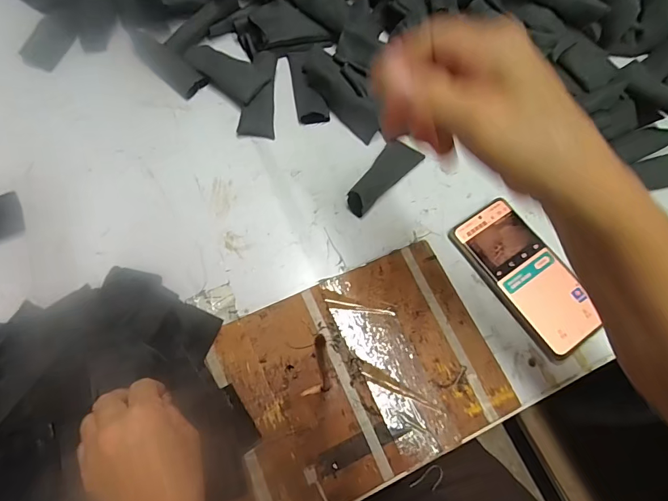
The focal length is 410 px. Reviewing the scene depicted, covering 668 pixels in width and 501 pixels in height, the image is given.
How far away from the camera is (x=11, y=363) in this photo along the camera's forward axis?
0.347 m

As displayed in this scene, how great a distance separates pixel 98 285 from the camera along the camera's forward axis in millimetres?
391

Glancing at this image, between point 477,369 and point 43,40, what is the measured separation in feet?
2.017

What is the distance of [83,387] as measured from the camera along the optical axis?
0.338 metres

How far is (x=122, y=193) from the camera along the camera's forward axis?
0.433 m

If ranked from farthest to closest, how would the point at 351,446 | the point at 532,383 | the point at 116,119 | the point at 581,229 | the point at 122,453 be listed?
the point at 116,119 > the point at 532,383 > the point at 351,446 > the point at 122,453 > the point at 581,229

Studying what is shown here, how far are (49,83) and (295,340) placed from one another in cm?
42.5

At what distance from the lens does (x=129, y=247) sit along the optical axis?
0.411 metres

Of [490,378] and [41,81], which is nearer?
[490,378]

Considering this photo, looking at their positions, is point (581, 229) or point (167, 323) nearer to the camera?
point (581, 229)

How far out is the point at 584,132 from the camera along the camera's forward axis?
183 millimetres

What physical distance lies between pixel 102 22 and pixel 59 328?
37.2 cm

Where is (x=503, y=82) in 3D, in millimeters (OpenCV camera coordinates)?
(77, -76, 185)

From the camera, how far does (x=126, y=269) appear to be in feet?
1.308

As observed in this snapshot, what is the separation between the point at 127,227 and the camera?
1.376 ft

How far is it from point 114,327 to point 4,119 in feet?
0.979

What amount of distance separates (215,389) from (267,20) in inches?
16.42

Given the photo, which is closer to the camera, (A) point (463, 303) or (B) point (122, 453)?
(B) point (122, 453)

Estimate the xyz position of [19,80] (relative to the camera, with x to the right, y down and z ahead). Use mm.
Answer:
(-371, -201, 482)

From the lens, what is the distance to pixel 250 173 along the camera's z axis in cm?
45.1

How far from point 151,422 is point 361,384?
172 mm

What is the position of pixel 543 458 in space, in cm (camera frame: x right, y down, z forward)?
(46.3, 46.1, 90.3)

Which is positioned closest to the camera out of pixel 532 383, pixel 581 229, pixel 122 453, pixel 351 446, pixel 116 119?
pixel 581 229
